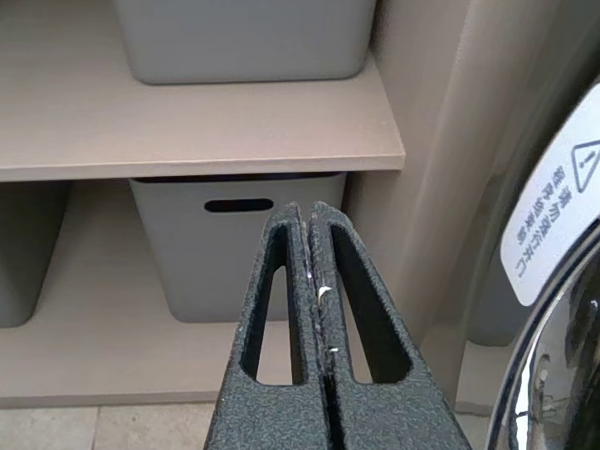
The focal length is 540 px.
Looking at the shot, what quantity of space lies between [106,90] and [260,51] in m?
0.155

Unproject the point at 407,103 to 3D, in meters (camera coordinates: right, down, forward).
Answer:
(0.087, -0.098, 0.446)

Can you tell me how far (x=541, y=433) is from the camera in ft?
0.833

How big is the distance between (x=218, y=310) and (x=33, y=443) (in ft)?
1.023

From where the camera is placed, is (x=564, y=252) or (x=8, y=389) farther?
(x=8, y=389)

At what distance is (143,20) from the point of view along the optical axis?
0.468 m

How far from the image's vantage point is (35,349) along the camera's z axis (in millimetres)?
764

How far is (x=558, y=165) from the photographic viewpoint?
0.230 metres

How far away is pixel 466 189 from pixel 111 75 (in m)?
0.358

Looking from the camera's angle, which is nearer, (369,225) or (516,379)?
(516,379)

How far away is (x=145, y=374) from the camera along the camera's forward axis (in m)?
0.747

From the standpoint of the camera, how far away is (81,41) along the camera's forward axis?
58.1 cm

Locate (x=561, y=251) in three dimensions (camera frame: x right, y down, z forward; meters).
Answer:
(0.104, 0.011, 0.222)

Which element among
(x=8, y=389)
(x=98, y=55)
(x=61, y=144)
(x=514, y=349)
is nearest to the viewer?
(x=514, y=349)

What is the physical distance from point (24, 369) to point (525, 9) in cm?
75.0

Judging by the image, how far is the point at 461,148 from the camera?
0.388 m

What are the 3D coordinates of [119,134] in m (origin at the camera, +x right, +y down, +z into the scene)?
(-0.161, -0.081, 0.473)

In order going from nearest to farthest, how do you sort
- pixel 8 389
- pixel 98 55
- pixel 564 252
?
pixel 564 252, pixel 98 55, pixel 8 389

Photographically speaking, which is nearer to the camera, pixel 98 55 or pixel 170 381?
pixel 98 55

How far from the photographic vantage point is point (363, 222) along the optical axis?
621 millimetres

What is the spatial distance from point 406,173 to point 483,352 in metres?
0.191

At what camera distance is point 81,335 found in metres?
0.785

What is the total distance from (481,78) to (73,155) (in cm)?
32.7
